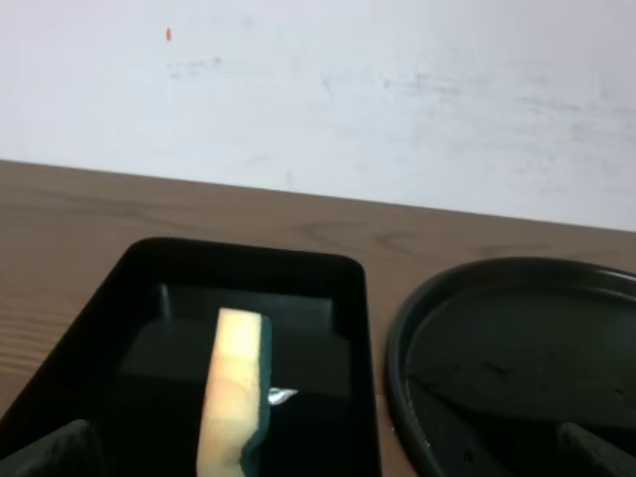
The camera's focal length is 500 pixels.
the yellow sponge @ (232, 398) left/right of gripper: left
the yellow sponge @ (232, 398) ahead of fingertips along the tool axis: 129 mm
